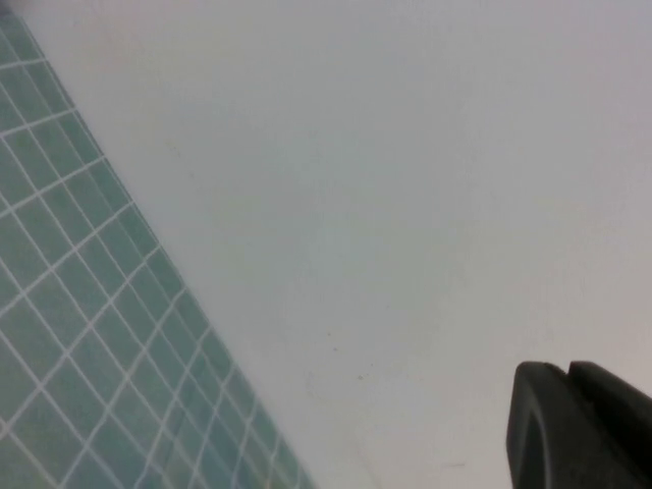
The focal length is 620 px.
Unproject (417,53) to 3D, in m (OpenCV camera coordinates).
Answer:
(0.078, -0.172, 0.539)

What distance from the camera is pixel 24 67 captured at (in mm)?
515

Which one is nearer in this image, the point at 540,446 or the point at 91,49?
the point at 540,446

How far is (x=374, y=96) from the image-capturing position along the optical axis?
1.817ft

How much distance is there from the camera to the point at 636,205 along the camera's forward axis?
1.879 ft

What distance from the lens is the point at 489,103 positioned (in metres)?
0.548

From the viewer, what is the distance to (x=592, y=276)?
599 mm

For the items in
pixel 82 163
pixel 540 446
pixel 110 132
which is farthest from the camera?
pixel 110 132

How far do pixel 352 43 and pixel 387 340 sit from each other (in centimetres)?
29.3

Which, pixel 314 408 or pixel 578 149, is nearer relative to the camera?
pixel 578 149

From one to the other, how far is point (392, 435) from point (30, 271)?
42.0 centimetres

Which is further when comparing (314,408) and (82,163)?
(314,408)

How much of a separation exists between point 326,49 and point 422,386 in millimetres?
352

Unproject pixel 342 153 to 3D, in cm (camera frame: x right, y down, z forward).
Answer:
(1.4, -9.1, 57.4)

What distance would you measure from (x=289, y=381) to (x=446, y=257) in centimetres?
21.4

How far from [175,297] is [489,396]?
13.28 inches

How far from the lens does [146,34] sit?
0.550 m

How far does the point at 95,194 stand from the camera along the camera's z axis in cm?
53.9

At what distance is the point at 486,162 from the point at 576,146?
78 mm

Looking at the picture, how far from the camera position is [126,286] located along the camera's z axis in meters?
0.520

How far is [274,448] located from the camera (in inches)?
25.79

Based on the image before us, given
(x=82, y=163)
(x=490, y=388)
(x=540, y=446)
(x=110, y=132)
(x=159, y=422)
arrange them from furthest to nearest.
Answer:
(x=490, y=388)
(x=110, y=132)
(x=82, y=163)
(x=159, y=422)
(x=540, y=446)

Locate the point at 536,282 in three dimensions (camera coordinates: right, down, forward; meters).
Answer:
(0.203, 0.030, 0.605)
